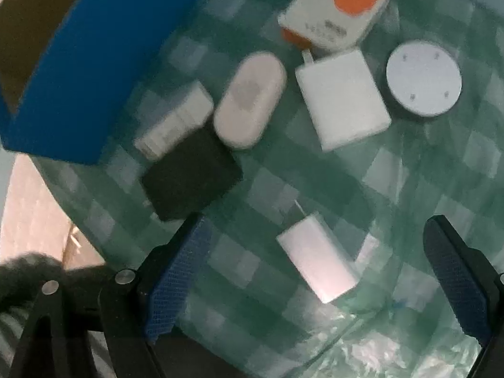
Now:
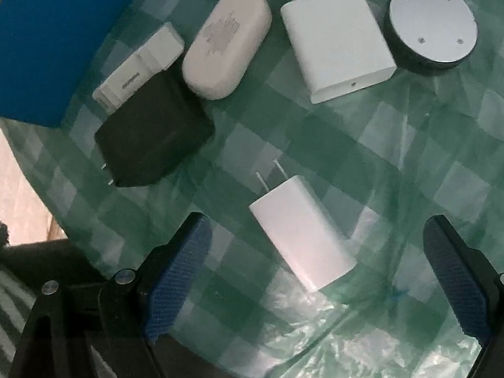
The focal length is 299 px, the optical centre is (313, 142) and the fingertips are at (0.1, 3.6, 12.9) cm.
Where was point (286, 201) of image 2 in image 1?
[304, 232]
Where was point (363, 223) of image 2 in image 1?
[367, 248]
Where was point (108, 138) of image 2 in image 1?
[154, 183]
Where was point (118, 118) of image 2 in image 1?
[161, 167]
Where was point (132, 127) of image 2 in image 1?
[174, 174]
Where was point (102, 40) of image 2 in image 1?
[133, 86]
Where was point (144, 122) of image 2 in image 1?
[185, 171]
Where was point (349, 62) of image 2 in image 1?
[353, 117]
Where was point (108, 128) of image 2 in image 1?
[153, 175]
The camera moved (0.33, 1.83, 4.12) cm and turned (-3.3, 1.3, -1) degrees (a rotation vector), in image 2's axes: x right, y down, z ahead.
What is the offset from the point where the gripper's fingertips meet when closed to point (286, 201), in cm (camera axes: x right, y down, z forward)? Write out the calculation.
Match in image 1: (304, 232)
Lens distortion: too large to triangulate
Depth ≈ 15.0 cm
Right of the camera = (x − centre x) × depth ÷ focal length = (286 − 313) × 15.0 ÷ 299 = -1.4 cm
Down from the camera = (y − centre y) × depth ÷ focal length = (201 − 142) × 15.0 ÷ 299 = 3.0 cm
From the fingertips = (right, down, depth) − fingertips = (-1.4, 3.0, 15.0) − (0.1, 3.6, 12.9) = (-1.5, -0.6, 2.1) cm
Between the fingers? no
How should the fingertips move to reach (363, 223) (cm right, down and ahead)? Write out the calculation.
Match in image 1: (367, 248)
Lens distortion: small
With the camera's turn undone = (367, 248) rotated by (3.3, -1.3, 1) degrees = (357, 229)
Disparity in x = 357 − 363 = -6 px, too small to triangulate
Depth ≈ 19.2 cm
Right of the camera ≈ 3.3 cm
Down from the camera ≈ 5.4 cm
From the fingertips = (right, down, depth) − fingertips = (3.3, 5.4, 19.2) − (0.1, 3.6, 12.9) = (3.2, 1.8, 6.3) cm
Between the fingers? no
